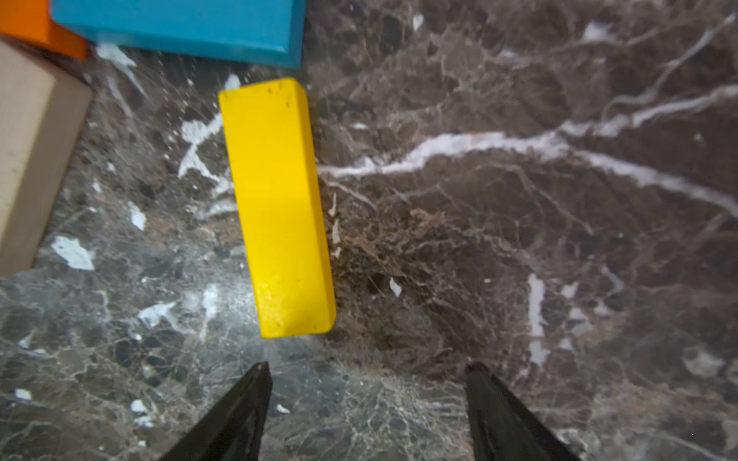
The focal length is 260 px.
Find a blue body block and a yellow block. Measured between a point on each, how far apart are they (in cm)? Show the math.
Blue body block: at (250, 31), depth ≈ 9.2 cm
Yellow block: at (265, 109), depth ≈ 9.4 cm
Offset in the image plane ≈ 2.5 cm
Depth offset = 9.4 − 9.2 = 0.2 cm
Distance = √(offset in the image plane² + depth offset²) = √(2.5² + 0.2²) = 2.5 cm
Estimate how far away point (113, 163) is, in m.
0.116
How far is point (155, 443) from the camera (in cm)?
13.6
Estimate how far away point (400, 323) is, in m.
0.118
